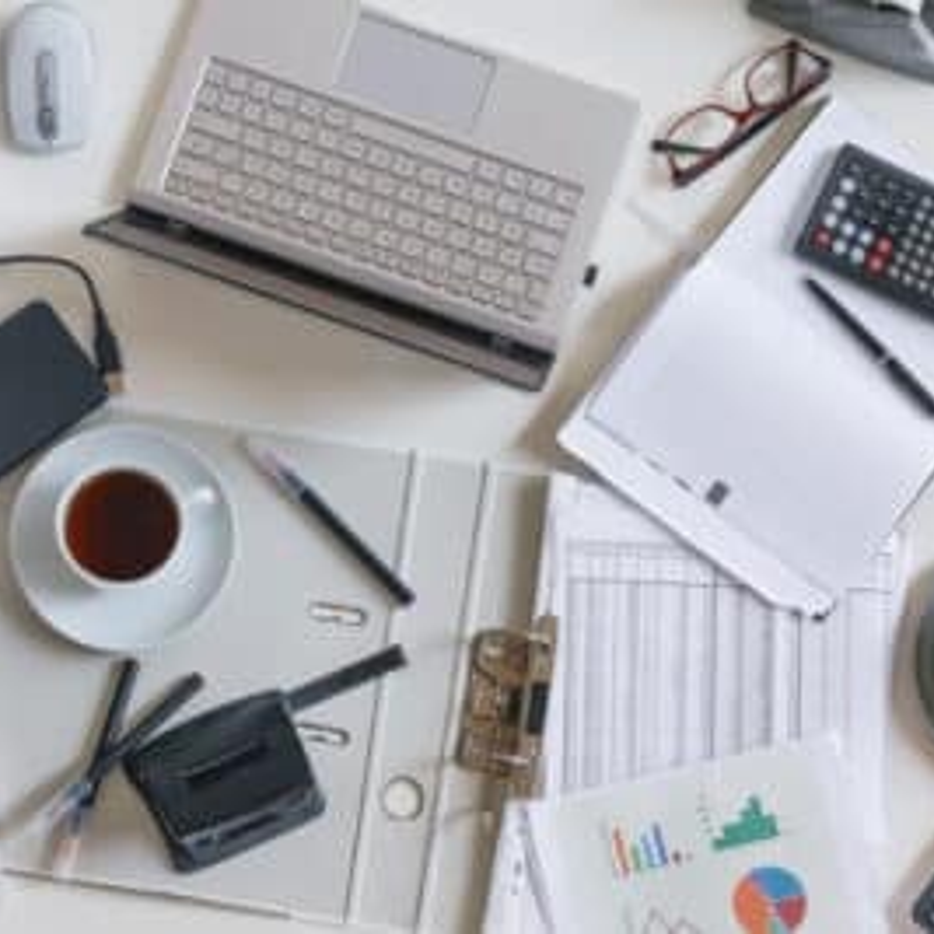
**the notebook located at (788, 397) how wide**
0.7 ft

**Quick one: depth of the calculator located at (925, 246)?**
6.3 ft

